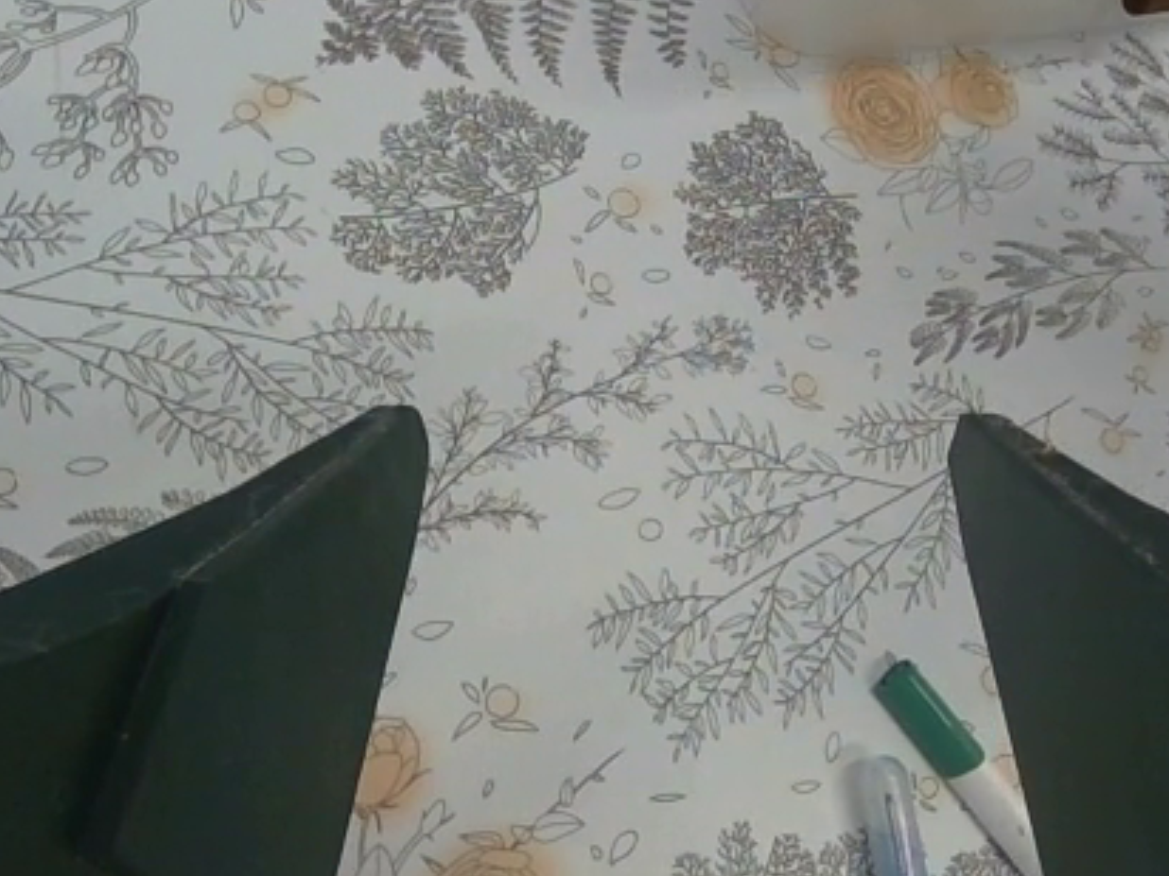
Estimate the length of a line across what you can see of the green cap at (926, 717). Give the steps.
Physical span ≈ 3.3 cm
Endpoints: (888, 669), (969, 772)
Apparent span = √((969 − 888)² + (772 − 669)²) = 131 px
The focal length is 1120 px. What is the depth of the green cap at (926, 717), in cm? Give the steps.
Depth = focal length × physical span ÷ apparent span = 1120 × 3.3 ÷ 131 = 28.2 cm
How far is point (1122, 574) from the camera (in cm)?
9.3
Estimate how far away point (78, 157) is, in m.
0.265
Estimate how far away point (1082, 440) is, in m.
0.345
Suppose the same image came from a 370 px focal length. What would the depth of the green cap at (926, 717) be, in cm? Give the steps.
Depth = focal length × physical span ÷ apparent span = 370 × 3.3 ÷ 131 = 9.3 cm
